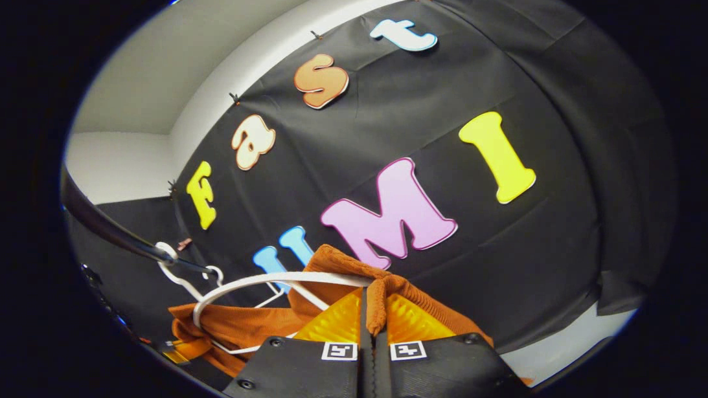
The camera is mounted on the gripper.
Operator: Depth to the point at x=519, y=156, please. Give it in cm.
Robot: ~44.1 cm
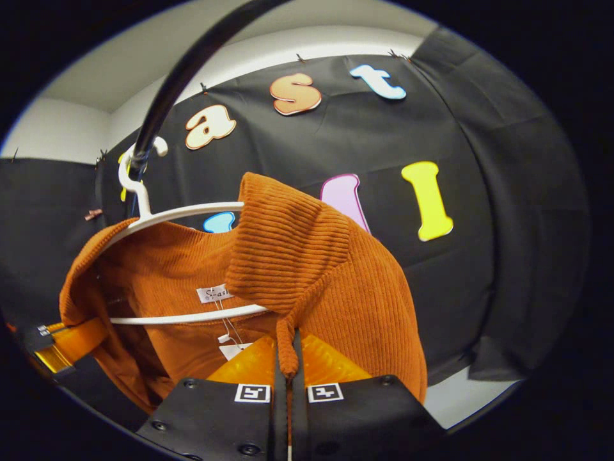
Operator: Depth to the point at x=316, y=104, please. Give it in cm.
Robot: ~64.3 cm
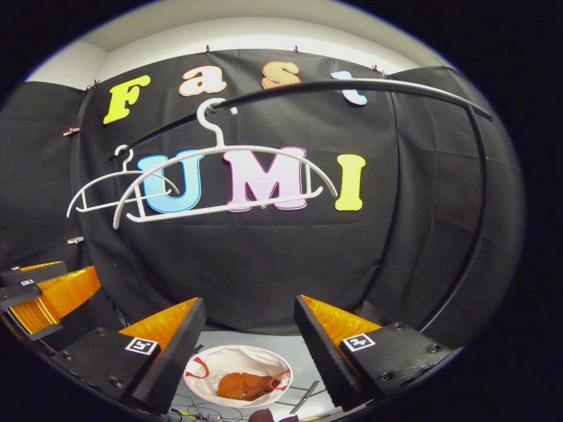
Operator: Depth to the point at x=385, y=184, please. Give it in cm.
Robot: ~87.7 cm
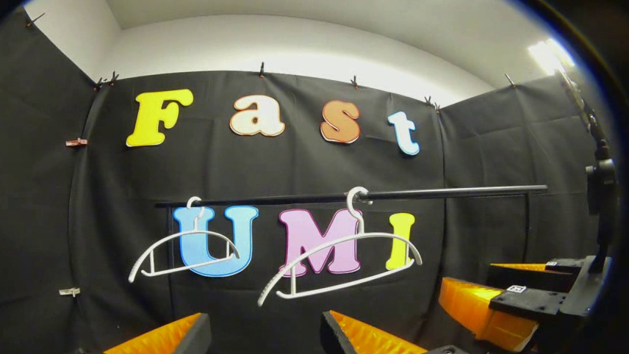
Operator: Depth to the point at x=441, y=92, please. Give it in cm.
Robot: ~189.7 cm
